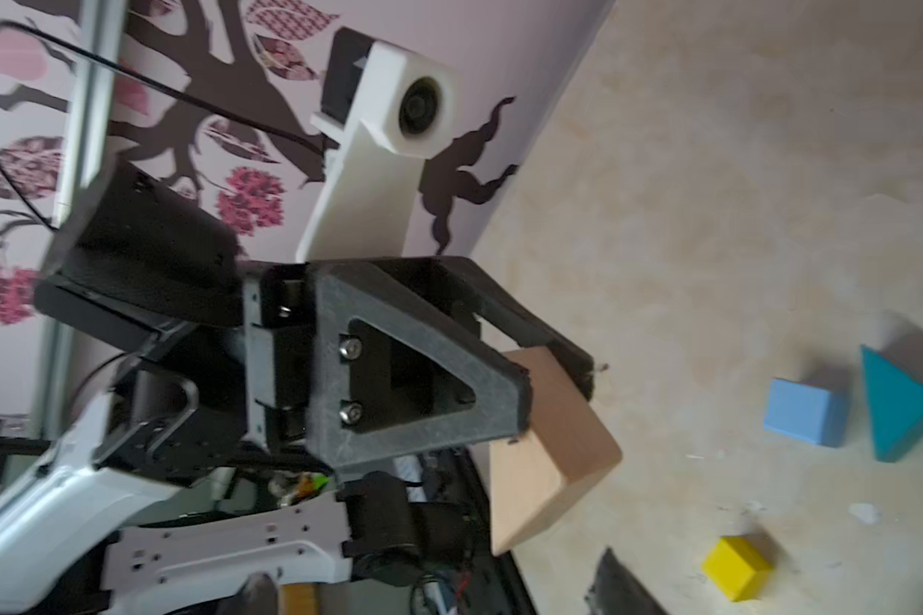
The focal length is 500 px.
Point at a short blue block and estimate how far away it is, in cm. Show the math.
Pixel: (804, 409)
Edge pixels: (801, 439), (812, 386)
Size in the image = sqrt((812 - 801)^2 + (439 - 386)^2) = 54 px
True size: about 2.9 cm
Depth = focal length * true size / size in the image = 500 * 2.9 / 54 = 26.9 cm
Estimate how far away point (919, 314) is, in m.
0.275
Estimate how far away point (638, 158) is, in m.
0.460
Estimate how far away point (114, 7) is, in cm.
43.1
